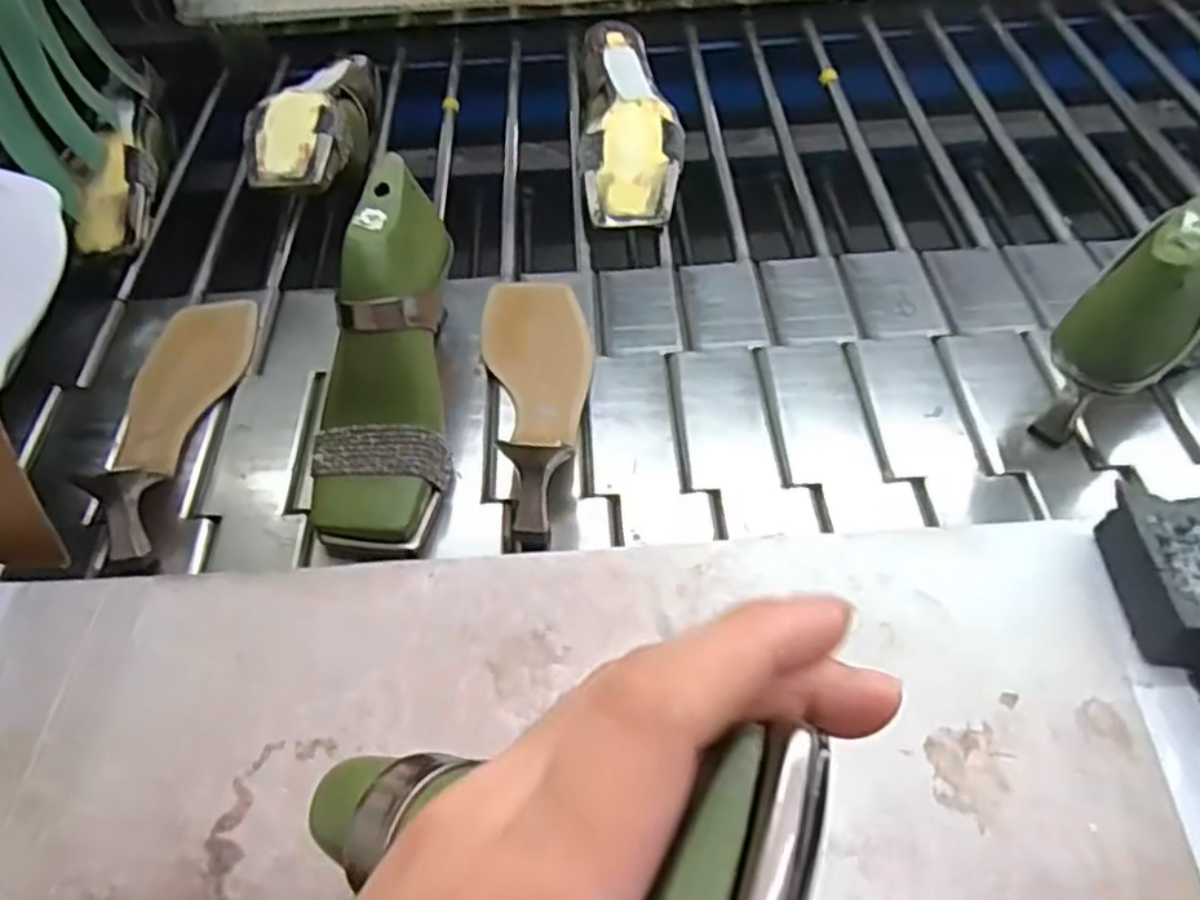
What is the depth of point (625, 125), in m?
0.70
